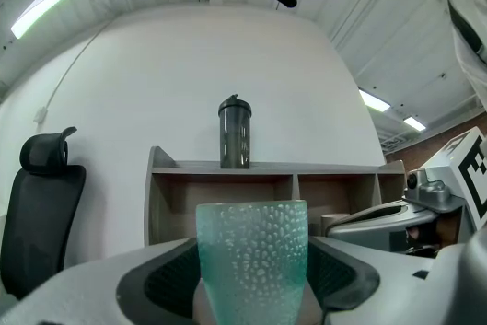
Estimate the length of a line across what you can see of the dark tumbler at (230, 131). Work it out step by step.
Actual size ≈ 7.1 cm
Edge pixels: (220, 131), (249, 131)
Apparent size = 249 − 220 = 29 px
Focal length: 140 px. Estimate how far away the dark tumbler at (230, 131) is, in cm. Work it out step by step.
Depth = focal length × actual size / apparent size = 140 × 7.1 / 29 = 34.3 cm
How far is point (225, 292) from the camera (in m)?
0.082
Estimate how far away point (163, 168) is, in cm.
24.7
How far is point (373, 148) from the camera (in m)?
0.566
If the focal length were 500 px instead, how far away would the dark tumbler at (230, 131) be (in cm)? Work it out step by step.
Depth = focal length × actual size / apparent size = 500 × 7.1 / 29 = 122.4 cm
